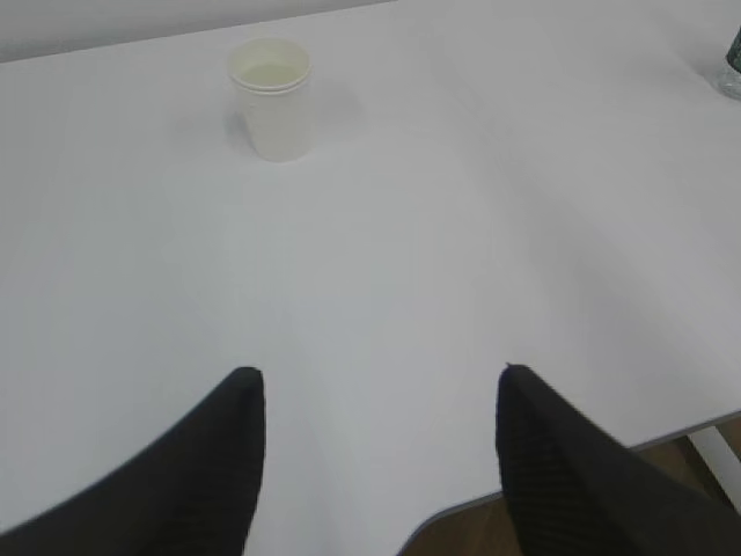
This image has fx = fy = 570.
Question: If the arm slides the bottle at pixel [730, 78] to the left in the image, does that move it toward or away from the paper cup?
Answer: Toward.

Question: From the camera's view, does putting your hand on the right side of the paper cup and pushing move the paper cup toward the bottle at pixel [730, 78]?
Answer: No.

